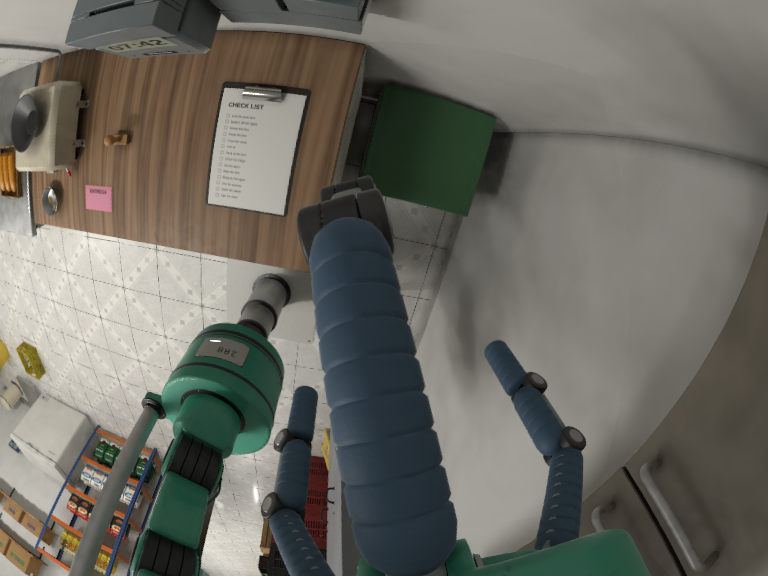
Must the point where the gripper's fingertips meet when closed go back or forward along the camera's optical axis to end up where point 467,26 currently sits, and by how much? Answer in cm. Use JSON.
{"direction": "forward", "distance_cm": 19.6}

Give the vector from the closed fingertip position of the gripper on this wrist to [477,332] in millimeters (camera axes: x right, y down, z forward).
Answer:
(387, 163, 1080)

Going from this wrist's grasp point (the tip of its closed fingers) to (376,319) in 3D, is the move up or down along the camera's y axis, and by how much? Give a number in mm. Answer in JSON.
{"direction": "up", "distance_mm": 17}

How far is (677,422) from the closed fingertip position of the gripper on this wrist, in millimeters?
287

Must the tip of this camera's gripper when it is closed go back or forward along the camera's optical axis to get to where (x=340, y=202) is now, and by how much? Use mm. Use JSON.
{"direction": "back", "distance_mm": 114}

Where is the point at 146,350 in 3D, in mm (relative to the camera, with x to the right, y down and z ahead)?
(-1858, 489, 1922)

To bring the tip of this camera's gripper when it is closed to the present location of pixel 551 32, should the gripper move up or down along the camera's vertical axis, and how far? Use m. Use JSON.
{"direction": "up", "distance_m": 0.383}

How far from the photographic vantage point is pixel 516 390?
0.156 metres

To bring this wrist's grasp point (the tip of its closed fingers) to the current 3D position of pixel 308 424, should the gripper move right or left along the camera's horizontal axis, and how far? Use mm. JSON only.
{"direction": "left", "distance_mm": 45}

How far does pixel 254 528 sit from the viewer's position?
3457mm

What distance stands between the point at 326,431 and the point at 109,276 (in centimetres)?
207.4

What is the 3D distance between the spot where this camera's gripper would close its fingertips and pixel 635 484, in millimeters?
314

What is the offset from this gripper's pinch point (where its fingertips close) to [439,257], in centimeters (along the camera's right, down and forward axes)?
(32.1, -20.0, 162.3)

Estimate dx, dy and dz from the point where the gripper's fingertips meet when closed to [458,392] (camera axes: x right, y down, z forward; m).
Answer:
(0.327, 0.440, 1.129)

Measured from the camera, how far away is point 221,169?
663 millimetres

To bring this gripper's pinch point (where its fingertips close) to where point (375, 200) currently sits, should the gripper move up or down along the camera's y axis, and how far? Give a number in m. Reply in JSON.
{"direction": "up", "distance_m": 0.039}

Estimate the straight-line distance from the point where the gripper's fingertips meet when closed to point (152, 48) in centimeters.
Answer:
54.0

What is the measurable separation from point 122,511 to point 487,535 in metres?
3.771

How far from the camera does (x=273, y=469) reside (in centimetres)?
264.9

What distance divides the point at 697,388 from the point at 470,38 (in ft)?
1.964
